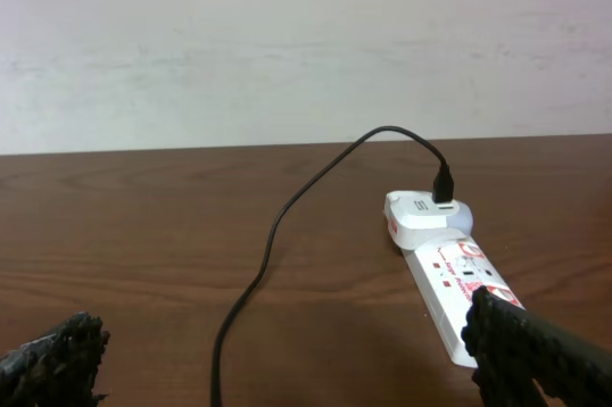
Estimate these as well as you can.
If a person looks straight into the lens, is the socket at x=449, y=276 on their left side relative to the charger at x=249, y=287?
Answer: yes
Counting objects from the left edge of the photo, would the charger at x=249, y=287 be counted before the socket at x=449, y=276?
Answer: yes
